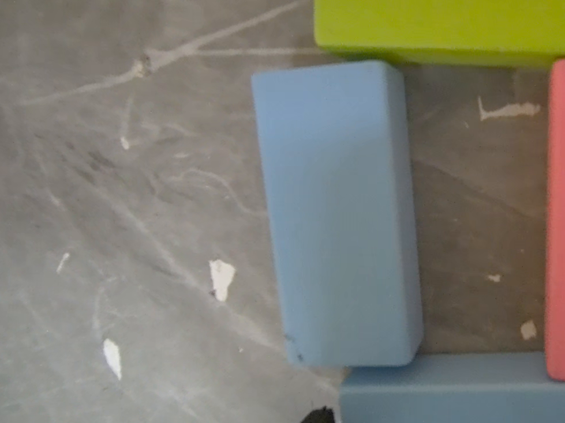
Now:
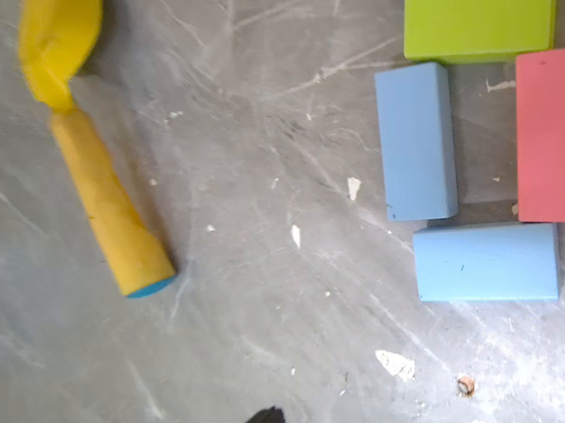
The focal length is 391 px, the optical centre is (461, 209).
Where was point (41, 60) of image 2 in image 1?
out of view
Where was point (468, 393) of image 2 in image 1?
out of view
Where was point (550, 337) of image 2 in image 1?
out of view
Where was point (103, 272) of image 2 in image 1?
out of view
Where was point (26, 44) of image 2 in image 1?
out of view
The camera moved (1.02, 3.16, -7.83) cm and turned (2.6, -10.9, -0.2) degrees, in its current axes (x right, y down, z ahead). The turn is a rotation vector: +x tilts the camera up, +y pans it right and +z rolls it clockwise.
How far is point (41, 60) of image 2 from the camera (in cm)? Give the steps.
Match in image 1: out of view, so can't triangulate
Depth by eye ≈ 20.3 cm
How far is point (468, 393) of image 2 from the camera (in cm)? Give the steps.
Match in image 1: out of view, so can't triangulate
Depth by eye ≈ 18.1 cm
